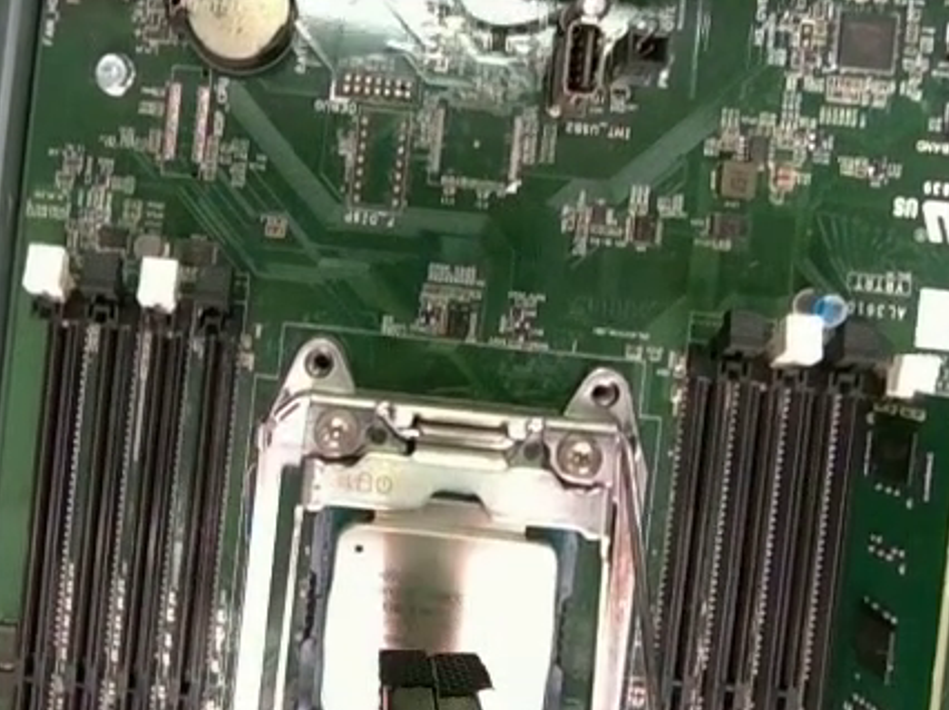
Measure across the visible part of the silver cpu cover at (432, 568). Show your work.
True size ≈ 7.5 cm
Endpoints: (250, 551), (634, 587)
Size in pixels = √((634 - 250)² + (587 - 551)²) = 386 px
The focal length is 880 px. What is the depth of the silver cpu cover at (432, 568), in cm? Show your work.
Depth = focal length · true size / size in pixels = 880 · 7.5 / 386 = 17.1 cm
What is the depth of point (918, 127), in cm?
17.2
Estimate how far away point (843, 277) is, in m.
0.172
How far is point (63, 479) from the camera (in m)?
0.172
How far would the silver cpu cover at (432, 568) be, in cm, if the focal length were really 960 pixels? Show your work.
Depth = focal length · true size / size in pixels = 960 · 7.5 / 386 = 18.7 cm
